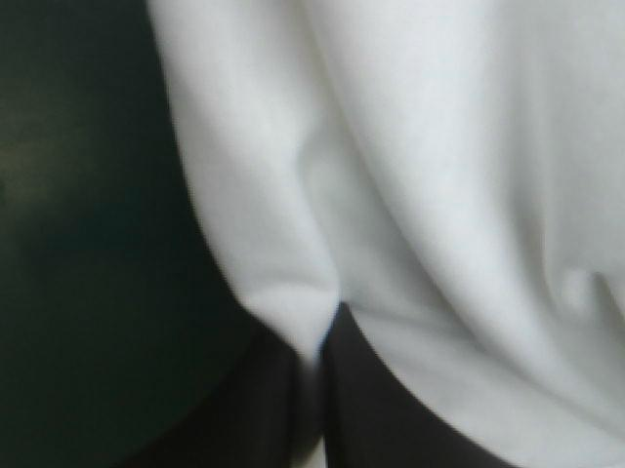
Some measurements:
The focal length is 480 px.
[request] Is pixel (226, 165) more than 1.7 in from where the picture was taken? Format: JSON
[reply] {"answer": true}
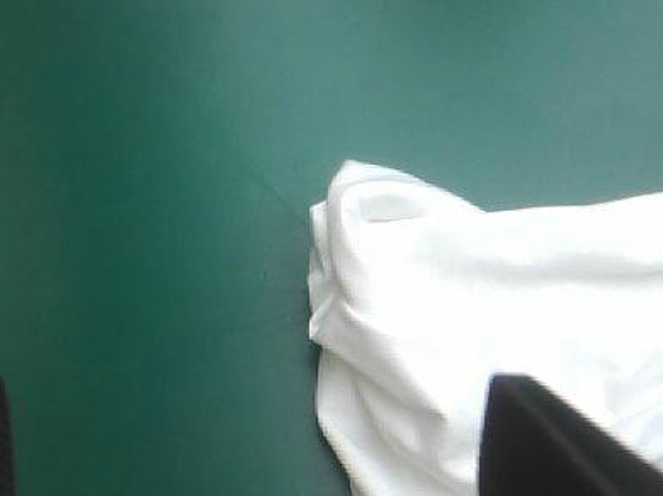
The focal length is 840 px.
[request] Is the T-shirt at (505, 308) more than 10 in from where the picture was taken? Format: JSON
[reply] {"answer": true}
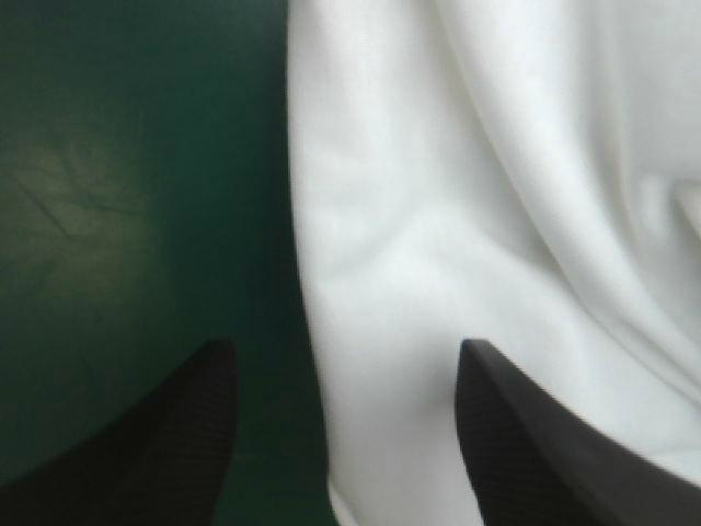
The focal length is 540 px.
[request] Is pixel (394, 278) more than 3 in from where the picture was taken? Format: JSON
[reply] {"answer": true}
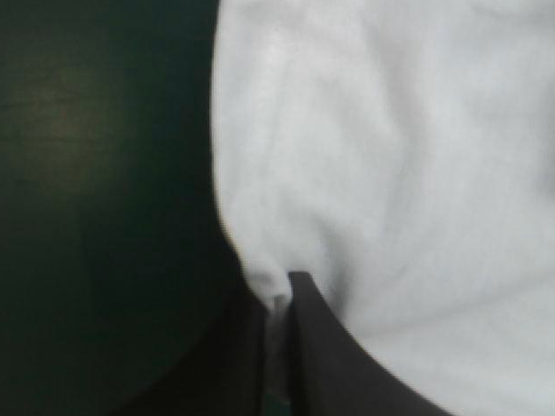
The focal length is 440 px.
[request] Is the T-shirt at (394, 157) more than 2 in from where the picture was taken? Format: JSON
[reply] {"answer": true}
